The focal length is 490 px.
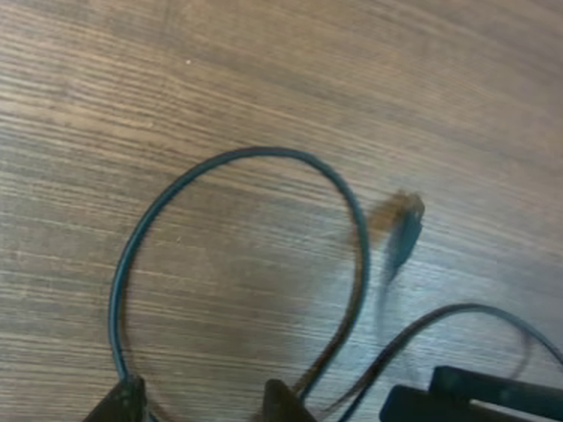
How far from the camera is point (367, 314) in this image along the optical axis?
26.3cm

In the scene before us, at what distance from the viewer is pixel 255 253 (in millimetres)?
236

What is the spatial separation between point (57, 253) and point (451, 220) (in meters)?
0.208

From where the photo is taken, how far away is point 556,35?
31.6cm

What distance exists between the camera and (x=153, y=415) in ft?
0.708

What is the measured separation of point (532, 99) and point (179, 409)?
26.3 centimetres

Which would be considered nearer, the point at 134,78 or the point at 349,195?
the point at 134,78

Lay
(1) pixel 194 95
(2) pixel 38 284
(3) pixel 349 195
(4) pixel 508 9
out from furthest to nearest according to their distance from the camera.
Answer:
(4) pixel 508 9
(3) pixel 349 195
(1) pixel 194 95
(2) pixel 38 284

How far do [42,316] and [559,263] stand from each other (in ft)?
0.975

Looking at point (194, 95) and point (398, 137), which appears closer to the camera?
point (194, 95)

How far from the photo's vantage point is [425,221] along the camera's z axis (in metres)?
0.278

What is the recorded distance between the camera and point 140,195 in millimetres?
212

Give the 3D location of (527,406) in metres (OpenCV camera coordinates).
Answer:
(0.085, 0.068, 0.180)

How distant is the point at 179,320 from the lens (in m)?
0.220

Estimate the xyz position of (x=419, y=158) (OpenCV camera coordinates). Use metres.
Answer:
(0.072, -0.028, 0.275)

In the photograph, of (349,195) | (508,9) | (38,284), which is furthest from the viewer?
(508,9)

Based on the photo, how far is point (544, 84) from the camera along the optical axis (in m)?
0.313

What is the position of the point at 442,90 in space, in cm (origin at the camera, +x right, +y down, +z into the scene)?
(8.5, -6.5, 28.1)

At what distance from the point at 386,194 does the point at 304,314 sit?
0.077 metres

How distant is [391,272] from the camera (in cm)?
26.9

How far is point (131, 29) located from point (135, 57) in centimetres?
1.2

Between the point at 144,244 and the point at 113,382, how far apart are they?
0.210 ft

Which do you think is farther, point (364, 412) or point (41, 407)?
point (364, 412)
